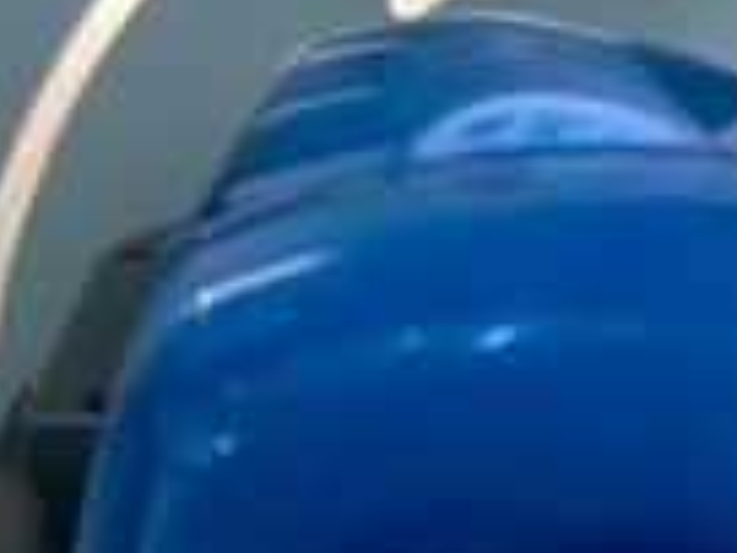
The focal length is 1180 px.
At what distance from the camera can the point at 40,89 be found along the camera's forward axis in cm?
21.7

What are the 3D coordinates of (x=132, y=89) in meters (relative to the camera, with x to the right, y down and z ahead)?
(-0.044, -0.035, 0.217)

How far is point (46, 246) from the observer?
214 millimetres

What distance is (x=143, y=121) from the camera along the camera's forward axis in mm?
217

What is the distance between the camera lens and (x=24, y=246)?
213mm

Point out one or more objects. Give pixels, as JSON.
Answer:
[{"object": "translucent blue bottle", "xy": [685, 528]}]

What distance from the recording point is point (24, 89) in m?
0.22

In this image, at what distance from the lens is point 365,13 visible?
0.22 m

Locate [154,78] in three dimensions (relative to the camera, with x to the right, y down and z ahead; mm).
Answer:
(-40, -37, 218)

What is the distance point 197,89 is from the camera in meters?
0.22

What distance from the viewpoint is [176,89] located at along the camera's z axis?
21.8 cm
